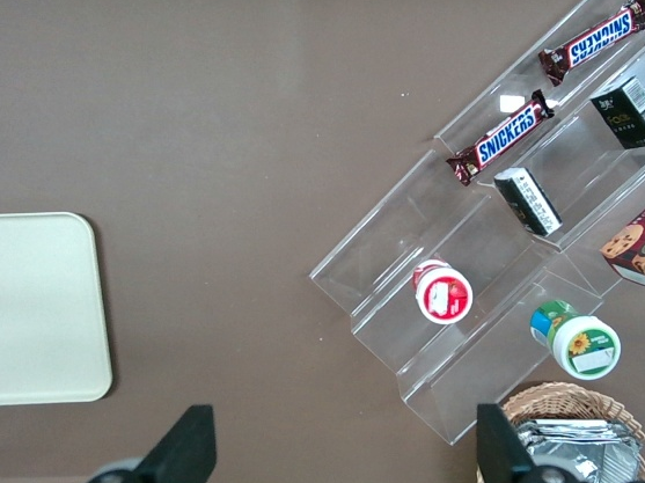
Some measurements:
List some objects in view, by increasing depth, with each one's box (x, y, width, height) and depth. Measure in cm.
- green lid white jar: [530, 300, 91, 80]; 36.6 cm
- red and white container: [412, 258, 62, 66]; 41.2 cm
- chocolate bar: [494, 168, 68, 68]; 42.5 cm
- chocolate bar: [447, 89, 107, 96]; 50.6 cm

